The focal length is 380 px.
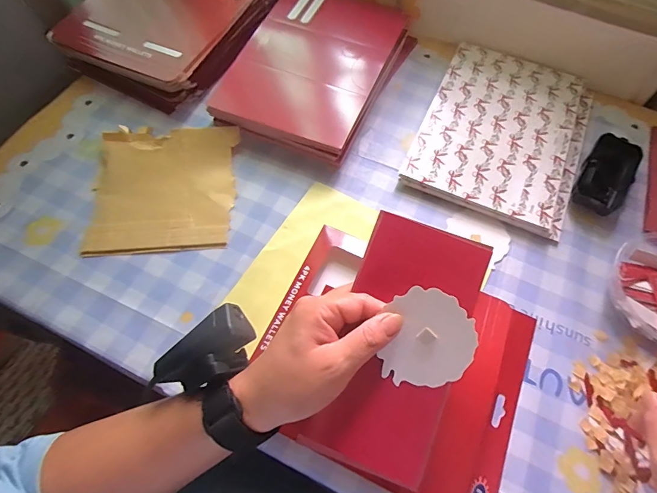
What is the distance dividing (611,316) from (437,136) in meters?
0.269

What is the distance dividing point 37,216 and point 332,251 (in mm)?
318

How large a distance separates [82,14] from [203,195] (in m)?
0.328

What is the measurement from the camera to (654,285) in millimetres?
361

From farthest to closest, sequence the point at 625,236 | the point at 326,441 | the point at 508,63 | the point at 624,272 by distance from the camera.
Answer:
the point at 508,63
the point at 625,236
the point at 624,272
the point at 326,441

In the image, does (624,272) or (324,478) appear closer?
(324,478)

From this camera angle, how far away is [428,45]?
54.7 centimetres

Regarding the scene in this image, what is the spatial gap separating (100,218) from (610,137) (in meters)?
0.593

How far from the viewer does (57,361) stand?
829 millimetres

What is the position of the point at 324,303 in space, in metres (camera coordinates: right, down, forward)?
(-0.002, 0.039, 0.264)

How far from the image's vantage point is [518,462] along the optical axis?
0.316m

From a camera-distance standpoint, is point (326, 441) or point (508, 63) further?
point (508, 63)

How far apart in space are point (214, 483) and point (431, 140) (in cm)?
46.2

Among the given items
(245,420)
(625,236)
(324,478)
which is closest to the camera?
(245,420)

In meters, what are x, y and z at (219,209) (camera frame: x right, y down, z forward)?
(-0.120, -0.042, 0.424)

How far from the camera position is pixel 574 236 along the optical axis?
0.409 meters

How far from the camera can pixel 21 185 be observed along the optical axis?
0.426 m

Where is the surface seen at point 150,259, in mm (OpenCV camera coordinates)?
(-182, 13, 396)

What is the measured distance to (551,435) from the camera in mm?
325

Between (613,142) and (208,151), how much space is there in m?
0.481

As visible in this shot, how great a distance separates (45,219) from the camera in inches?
16.43

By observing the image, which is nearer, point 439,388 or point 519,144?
point 439,388

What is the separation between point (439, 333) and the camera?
10.19 inches
